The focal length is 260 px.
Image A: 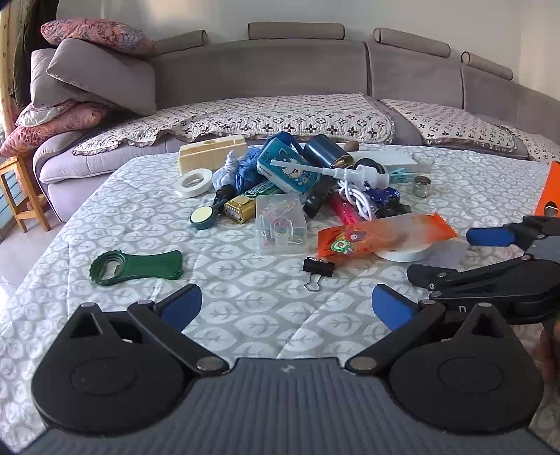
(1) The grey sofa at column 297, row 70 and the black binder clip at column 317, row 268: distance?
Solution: approximately 1457 millimeters
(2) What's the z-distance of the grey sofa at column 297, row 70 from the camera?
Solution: approximately 1331 millimeters
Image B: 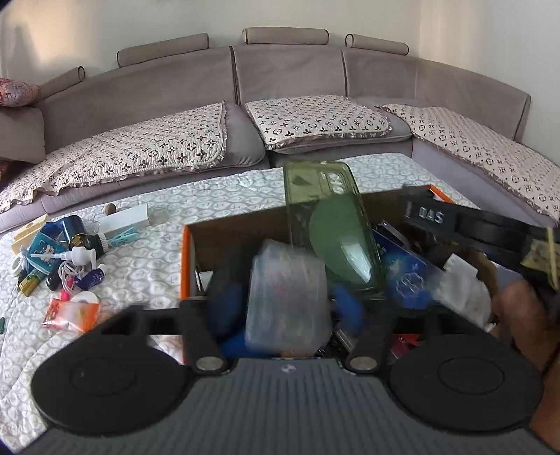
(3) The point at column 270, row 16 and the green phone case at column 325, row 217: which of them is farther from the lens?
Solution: the point at column 270, row 16
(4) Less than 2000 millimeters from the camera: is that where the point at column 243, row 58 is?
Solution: yep
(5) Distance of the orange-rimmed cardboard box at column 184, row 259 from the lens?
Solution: approximately 203 millimeters
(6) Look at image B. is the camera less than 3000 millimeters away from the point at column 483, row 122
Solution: yep
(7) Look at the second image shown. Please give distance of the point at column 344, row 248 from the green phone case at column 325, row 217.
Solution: approximately 37 millimeters
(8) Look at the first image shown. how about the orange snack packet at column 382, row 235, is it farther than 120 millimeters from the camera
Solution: yep
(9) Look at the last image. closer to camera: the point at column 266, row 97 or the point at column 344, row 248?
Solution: the point at column 344, row 248
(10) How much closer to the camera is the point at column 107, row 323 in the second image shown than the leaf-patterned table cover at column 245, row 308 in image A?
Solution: 113 millimeters
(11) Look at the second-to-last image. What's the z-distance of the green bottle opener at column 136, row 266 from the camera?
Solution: approximately 215 millimeters
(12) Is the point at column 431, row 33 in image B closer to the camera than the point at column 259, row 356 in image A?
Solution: nope
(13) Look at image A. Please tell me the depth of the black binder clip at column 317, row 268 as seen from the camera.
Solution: approximately 210 millimeters
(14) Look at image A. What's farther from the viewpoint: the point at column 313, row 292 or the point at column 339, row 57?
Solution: the point at column 339, row 57
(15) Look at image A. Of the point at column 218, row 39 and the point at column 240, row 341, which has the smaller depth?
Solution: the point at column 240, row 341
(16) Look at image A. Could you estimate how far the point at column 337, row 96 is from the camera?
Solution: approximately 1217 millimeters
